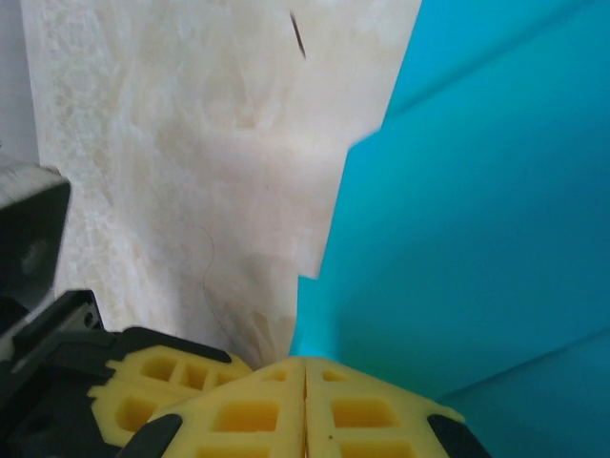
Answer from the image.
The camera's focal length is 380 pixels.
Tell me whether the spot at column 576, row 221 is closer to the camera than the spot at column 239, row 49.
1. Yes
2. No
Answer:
1
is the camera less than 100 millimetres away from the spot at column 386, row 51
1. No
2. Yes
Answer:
2
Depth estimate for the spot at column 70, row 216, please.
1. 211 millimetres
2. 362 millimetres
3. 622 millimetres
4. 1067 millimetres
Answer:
2
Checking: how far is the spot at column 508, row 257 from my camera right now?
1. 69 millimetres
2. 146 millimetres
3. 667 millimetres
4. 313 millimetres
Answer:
1
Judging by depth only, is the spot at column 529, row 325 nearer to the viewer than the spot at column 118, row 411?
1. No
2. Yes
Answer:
2
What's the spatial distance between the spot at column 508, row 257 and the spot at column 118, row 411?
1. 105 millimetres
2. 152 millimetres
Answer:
1
